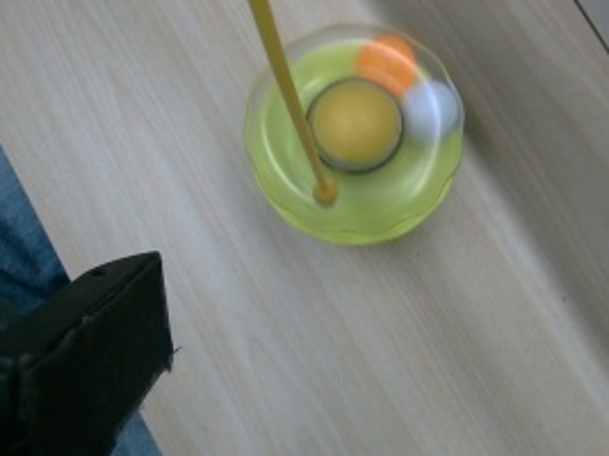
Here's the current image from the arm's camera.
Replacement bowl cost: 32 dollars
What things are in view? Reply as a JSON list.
["bowl", "yellow stick", "orange ball", "white ball", "round yellow object", "wooden surface", "black gripper part", "blue fabric"]

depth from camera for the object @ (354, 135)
Approximately 18.2 centimetres.

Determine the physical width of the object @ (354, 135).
Approximately 3.4 centimetres.

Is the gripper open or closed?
It's not clear, as only one black part of it can be seen.

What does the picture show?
A clear bowl with green in it sits on a pale wood-grain surface, holding an orange ball, a whitish ball and a round yellow object, with a yellow stick reaching over it.

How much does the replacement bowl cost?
The replacement bowl costs 32 dollars.

